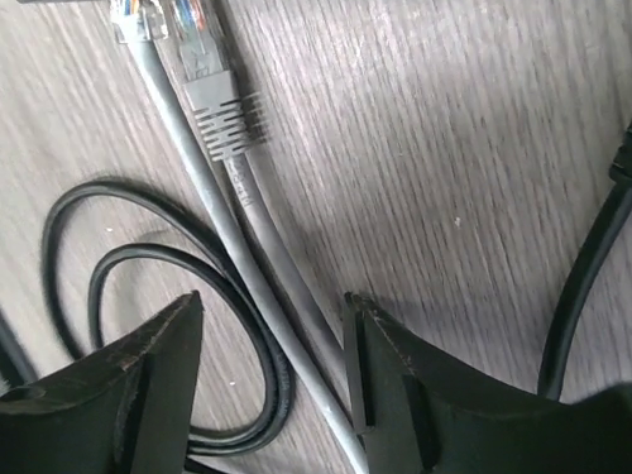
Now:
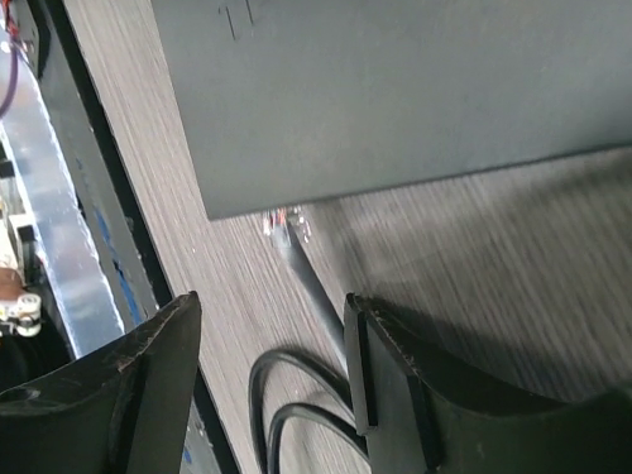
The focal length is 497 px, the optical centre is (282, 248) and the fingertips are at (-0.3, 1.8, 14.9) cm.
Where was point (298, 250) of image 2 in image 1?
[153, 51]
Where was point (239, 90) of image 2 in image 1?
out of view
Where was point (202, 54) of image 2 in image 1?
out of view
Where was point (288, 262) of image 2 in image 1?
[143, 64]
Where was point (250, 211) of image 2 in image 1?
out of view
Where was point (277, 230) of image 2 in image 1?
[133, 17]
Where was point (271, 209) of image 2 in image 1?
out of view
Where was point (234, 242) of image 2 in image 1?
[20, 51]
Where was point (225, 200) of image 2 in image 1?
out of view
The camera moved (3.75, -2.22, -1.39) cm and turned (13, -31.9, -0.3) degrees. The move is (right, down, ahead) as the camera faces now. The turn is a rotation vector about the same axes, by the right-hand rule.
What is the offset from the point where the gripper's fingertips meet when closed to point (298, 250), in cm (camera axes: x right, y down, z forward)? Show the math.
In image 1: (153, 51)
Lens distortion: small
Corrected for the turn = (153, 51) rotated by (-13, 31.9, 0.3) degrees = (438, 173)
Disparity in x = 438 - 298 = 140 px
Pixels from centre = 438 - 282 = 156 px
Depth = (focal length × move right - pixels from centre × move ahead) / disparity = (497 × 3.75 - 156 × (-1.39)) / 140 = (1863.75 - (-216.84)) / 140 = 2080.59 / 140 = 14.9 cm
Right of the camera = (x - centre x) × depth / focal length = (298 - 282) × 14.9 / 497 = 0.5 cm
Down from the camera = (y - centre y) × depth / focal length = (250 - 248) × 14.9 / 497 = 0.1 cm
Offset = (right, down, depth) - fingertips = (0.5, 0.1, 14.9) - (-0.3, 1.8, 14.9) = (0.8, -1.7, 0.0) cm
Between the fingers? maybe
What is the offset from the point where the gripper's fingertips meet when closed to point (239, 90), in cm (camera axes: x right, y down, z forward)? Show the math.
In image 1: out of view, so can't triangulate
Depth by eye ≈ 13.0 cm
Right of the camera = (x - centre x) × depth / focal length = (239 - 282) × 13.0 / 497 = -1.1 cm
Down from the camera = (y - centre y) × depth / focal length = (90 - 248) × 13.0 / 497 = -4.1 cm
Offset = (right, down, depth) - fingertips = (-1.1, -4.1, 13.0) - (-0.3, 1.8, 14.9) = (-0.8, -5.9, -1.9) cm
Between the fingers? no
